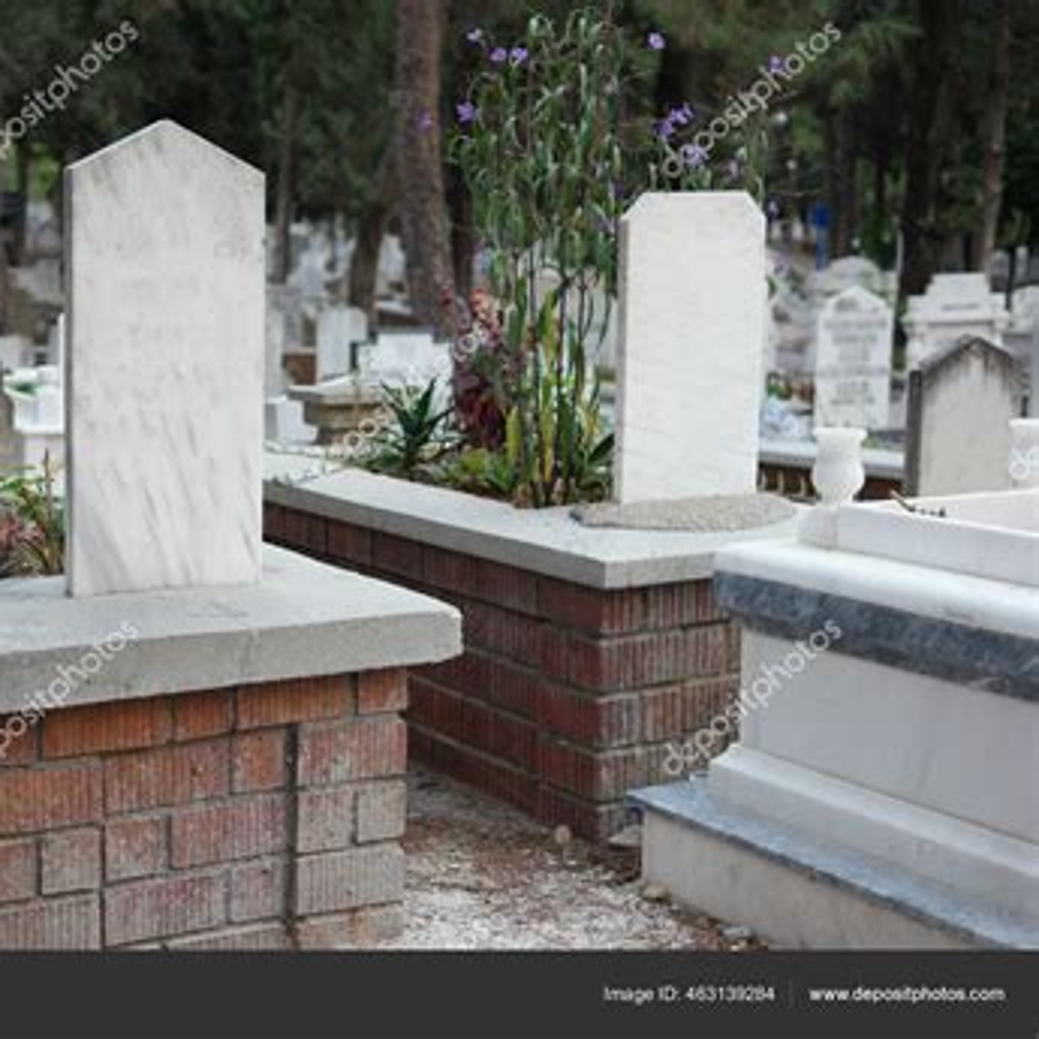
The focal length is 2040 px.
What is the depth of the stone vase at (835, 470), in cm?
532.0
